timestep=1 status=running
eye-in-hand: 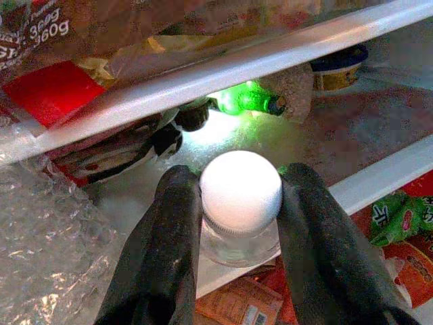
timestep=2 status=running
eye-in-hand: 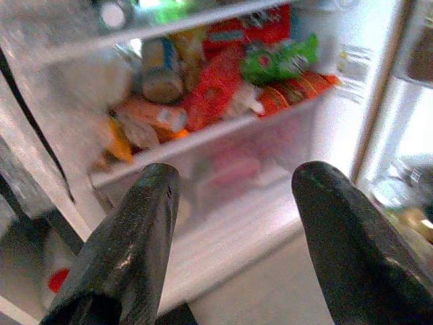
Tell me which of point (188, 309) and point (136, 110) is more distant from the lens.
Point (188, 309)
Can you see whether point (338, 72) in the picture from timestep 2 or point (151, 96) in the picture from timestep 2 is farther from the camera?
Point (338, 72) in the picture from timestep 2
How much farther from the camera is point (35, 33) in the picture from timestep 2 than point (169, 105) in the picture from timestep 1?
13.0 cm
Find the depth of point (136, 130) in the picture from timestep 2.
47.8 cm
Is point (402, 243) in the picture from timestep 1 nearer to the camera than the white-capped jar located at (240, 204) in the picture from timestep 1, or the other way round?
The white-capped jar located at (240, 204) in the picture from timestep 1
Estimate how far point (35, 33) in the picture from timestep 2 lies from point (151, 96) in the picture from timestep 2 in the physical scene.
22.3 cm
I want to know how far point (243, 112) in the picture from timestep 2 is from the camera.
53.9 cm
